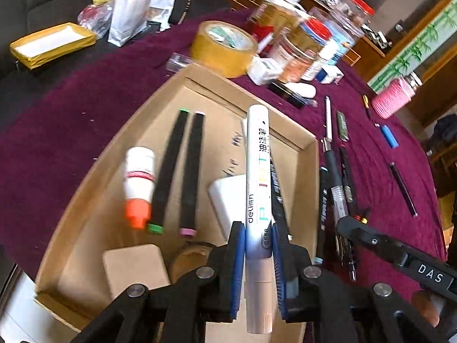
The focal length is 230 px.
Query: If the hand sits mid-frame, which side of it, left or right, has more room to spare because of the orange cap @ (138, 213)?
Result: right
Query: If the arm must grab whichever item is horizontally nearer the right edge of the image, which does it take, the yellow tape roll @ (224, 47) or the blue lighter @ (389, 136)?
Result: the blue lighter
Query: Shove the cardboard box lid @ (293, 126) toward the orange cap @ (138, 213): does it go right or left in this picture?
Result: left
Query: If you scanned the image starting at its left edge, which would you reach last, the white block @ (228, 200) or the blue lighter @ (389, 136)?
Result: the blue lighter
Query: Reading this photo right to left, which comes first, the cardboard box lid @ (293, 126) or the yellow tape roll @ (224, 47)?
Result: the cardboard box lid
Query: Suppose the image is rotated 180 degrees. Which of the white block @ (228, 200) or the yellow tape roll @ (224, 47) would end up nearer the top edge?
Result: the white block
